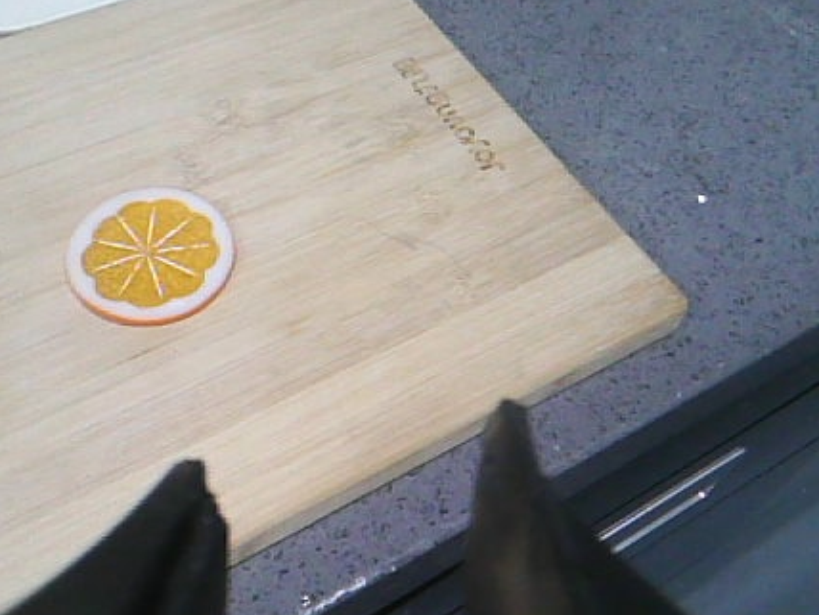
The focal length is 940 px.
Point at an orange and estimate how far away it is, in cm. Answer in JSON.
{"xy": [152, 253], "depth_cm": 32.6}
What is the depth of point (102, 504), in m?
0.279
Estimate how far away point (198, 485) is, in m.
0.109
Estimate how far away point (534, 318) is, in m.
0.324
